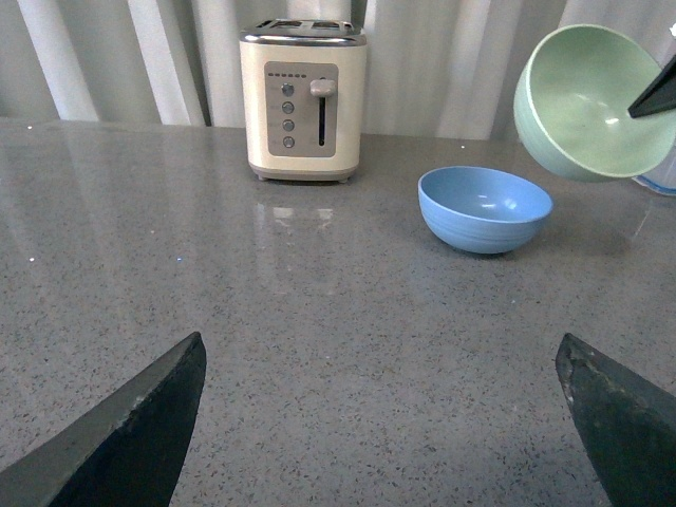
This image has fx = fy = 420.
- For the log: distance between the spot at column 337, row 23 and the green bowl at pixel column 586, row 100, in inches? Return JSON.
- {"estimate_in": 13.8}
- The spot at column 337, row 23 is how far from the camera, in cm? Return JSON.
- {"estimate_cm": 58.6}
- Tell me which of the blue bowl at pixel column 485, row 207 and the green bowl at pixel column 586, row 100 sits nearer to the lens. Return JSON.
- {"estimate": "green bowl"}
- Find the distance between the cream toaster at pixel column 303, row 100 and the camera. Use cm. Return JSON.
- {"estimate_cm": 49.2}
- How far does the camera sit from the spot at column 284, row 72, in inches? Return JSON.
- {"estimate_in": 18.7}
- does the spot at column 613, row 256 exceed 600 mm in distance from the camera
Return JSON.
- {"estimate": false}
